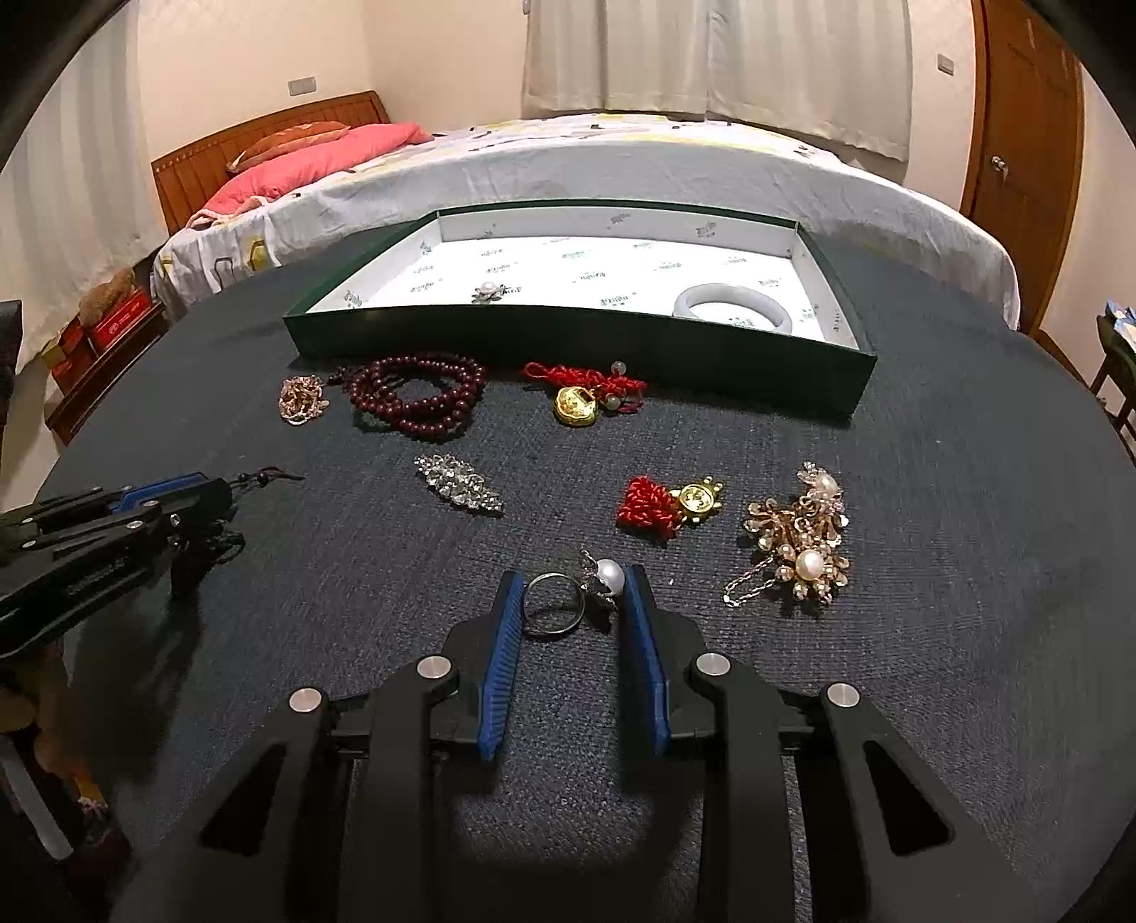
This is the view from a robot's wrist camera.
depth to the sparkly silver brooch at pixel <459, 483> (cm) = 15.5
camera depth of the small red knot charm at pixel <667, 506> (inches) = 5.4
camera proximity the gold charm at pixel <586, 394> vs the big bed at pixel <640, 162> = gold charm
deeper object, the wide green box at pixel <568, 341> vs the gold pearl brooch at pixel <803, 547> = wide green box
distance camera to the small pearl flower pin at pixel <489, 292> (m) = 0.262
